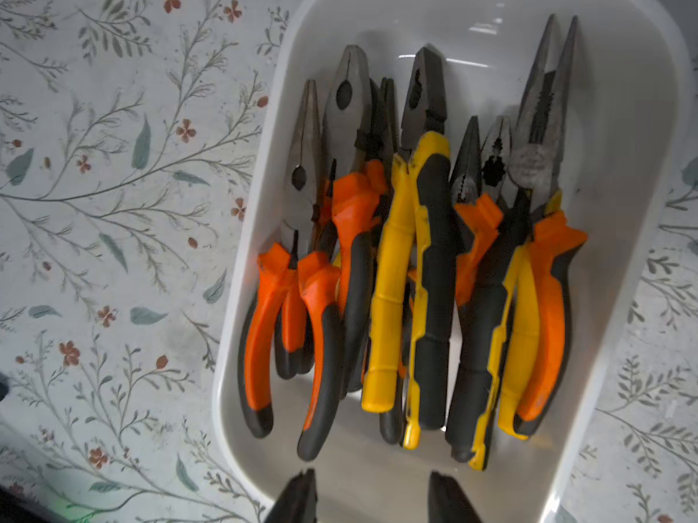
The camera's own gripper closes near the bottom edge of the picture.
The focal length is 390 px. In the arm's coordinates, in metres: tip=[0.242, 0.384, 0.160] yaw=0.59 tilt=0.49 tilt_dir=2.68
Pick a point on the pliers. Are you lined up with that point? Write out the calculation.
Pliers: at (314, 278)
Spot straight below the gripper: (420, 402)
Offset right in the picture ≈ -0.049 m
Offset up in the picture ≈ 0.046 m
Picture right, in the arm's axes = (cos(yaw), sin(yaw)) = (cos(0.59), sin(0.59)) = (0.831, 0.556)
Picture up, in the arm's axes = (-sin(yaw), cos(yaw)) = (-0.556, 0.831)
Move = offset right · picture right + offset up · picture up = -0.049 · (0.831, 0.556) + 0.046 · (-0.556, 0.831) = (-0.066, 0.011) m
Target = tip + move = (0.242, 0.384) + (-0.066, 0.011) = (0.176, 0.395) m
Length of the move = √((-0.066)² + 0.011²) = 0.067 m
Lined up (within 0.02 m)? 0.067 ≥ 0.02, so no
